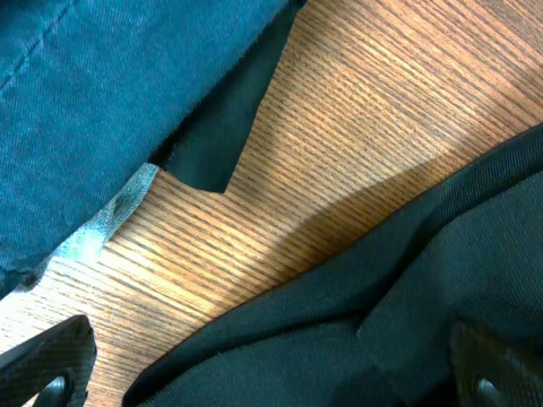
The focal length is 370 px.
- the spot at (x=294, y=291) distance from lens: 13.0 cm
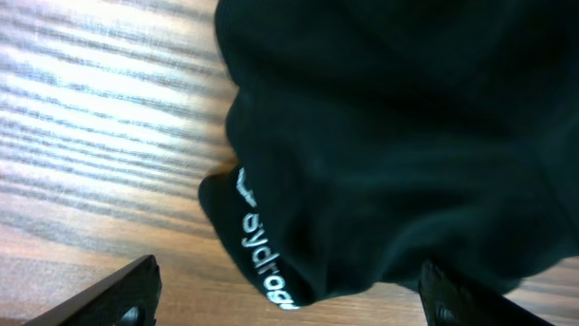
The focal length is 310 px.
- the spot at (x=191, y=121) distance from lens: 10.6 cm
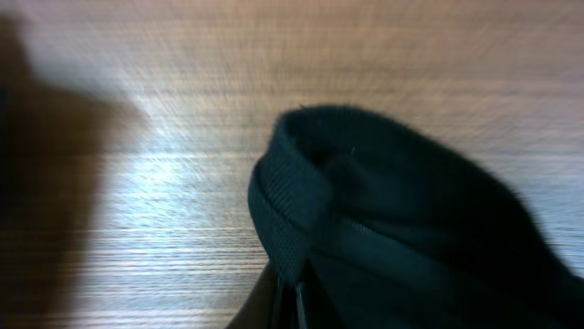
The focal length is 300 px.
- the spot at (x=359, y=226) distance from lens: 12.3 cm
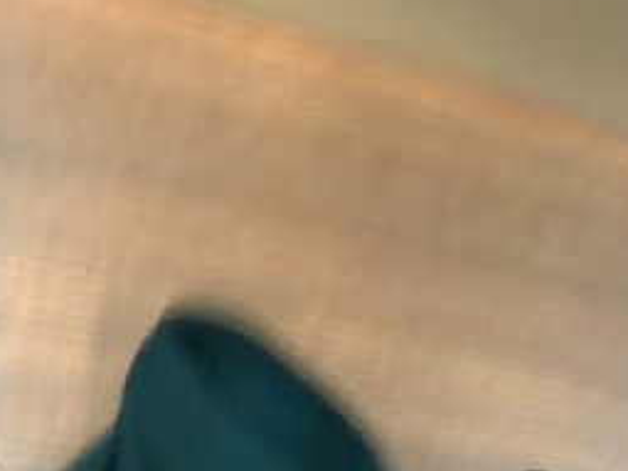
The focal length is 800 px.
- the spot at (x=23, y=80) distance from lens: 34.7 cm
